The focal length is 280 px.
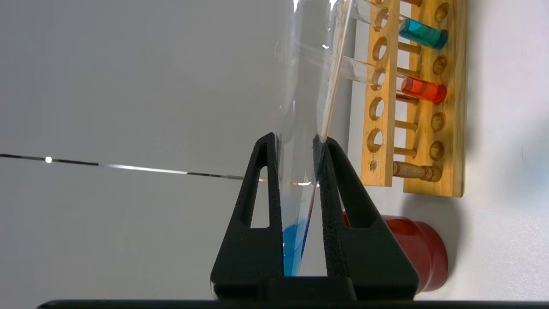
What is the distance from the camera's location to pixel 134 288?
0.390 metres

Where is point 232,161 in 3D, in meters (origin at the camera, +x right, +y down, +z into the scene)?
(-0.061, 0.014, 0.432)

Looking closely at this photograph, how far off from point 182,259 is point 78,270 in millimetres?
138

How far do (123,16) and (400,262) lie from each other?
18.87 inches

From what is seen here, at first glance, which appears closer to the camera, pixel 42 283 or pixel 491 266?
pixel 491 266

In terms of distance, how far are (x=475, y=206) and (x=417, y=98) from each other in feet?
0.408

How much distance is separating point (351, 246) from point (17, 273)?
480 mm

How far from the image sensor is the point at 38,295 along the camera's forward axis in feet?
1.201

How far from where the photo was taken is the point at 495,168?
0.758 ft

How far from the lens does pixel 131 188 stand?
15.73 inches

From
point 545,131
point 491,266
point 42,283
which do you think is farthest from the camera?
point 42,283

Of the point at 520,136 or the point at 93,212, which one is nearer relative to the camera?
the point at 520,136

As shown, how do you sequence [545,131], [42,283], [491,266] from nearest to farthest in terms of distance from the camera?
1. [545,131]
2. [491,266]
3. [42,283]

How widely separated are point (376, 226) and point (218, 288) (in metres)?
0.047

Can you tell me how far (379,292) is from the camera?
6.5 centimetres

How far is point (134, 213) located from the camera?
399 mm

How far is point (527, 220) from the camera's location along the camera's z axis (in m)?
0.205

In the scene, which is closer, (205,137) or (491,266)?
(491,266)

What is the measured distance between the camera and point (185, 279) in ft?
1.335

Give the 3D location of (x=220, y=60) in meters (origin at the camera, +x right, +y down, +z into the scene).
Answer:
(-0.081, -0.145, 0.437)

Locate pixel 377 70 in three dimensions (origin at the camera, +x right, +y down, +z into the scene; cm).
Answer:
(10.0, -7.7, 26.1)

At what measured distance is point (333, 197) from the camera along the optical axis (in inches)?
3.65

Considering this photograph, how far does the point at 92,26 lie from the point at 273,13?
10.85 inches
